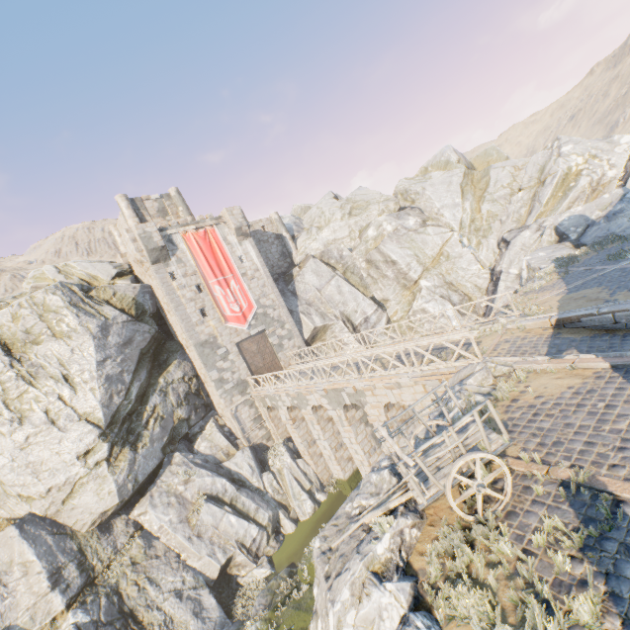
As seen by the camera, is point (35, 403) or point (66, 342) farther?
point (66, 342)

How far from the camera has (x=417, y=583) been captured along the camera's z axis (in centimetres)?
510

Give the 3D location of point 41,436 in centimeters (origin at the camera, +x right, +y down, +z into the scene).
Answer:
(-1516, 672, 1751)

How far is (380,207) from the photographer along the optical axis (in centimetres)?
3461

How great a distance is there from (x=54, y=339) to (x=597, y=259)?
102ft

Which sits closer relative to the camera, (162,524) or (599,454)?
(599,454)

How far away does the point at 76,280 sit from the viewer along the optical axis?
23214 mm

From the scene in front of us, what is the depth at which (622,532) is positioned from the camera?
14.6ft

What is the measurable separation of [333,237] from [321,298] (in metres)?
7.47

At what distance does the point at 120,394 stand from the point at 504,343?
21.1 m

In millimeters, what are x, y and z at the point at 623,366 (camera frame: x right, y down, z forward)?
(7441, 1233, 7649)

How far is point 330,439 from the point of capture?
20491 millimetres

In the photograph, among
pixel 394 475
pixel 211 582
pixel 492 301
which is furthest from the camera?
pixel 492 301

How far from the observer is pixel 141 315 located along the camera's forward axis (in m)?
23.3

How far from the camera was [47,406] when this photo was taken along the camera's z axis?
1800 cm

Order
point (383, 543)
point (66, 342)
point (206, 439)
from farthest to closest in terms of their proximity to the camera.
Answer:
point (206, 439)
point (66, 342)
point (383, 543)

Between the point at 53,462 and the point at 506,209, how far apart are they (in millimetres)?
37220

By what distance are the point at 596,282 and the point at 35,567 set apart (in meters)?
29.1

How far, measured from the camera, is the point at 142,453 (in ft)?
63.9

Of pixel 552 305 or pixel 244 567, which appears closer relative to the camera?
pixel 552 305

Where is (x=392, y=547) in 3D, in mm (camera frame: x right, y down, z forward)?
(1343, 4043, 5524)

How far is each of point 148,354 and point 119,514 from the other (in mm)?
9858

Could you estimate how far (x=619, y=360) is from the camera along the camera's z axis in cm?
773
